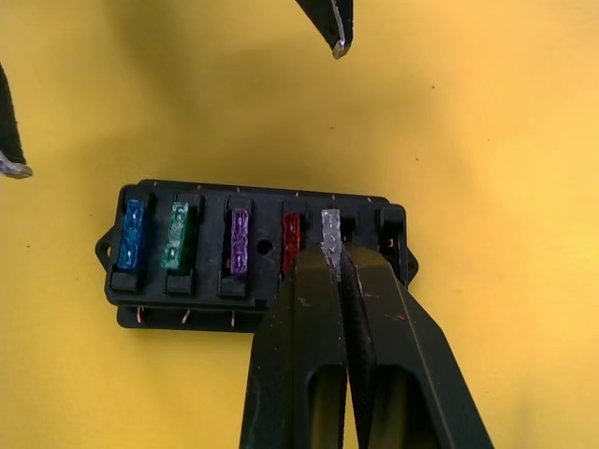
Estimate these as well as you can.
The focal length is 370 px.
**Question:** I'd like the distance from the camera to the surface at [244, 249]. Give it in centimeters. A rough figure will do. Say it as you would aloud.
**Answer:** eleven centimetres

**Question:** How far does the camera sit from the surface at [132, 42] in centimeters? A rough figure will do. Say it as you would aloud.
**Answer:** fifteen centimetres

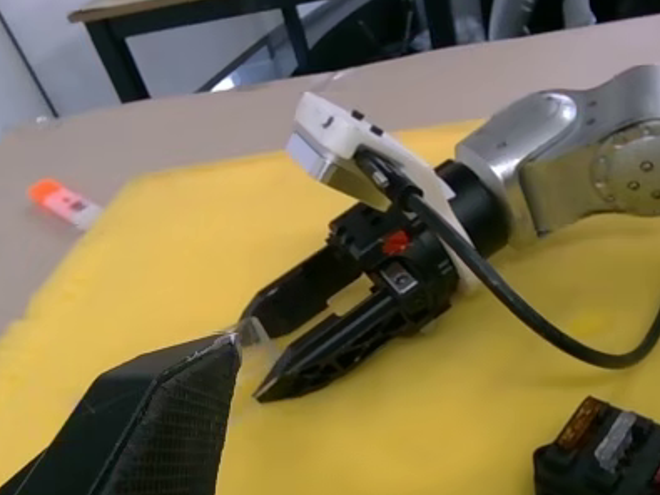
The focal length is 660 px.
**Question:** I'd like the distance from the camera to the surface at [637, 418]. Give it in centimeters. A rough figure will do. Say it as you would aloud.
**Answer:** twenty centimetres

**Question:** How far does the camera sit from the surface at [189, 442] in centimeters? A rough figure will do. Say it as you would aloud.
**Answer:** eight centimetres

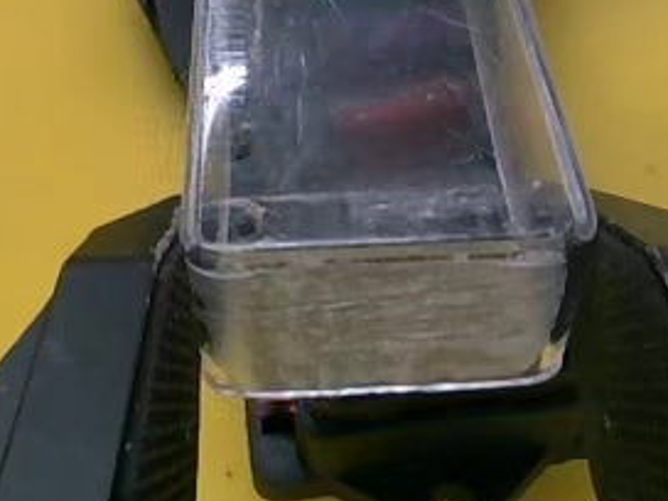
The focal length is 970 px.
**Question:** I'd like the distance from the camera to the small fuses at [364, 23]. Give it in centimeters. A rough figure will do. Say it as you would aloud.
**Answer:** eleven centimetres

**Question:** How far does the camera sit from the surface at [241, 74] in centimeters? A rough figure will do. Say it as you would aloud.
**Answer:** ten centimetres

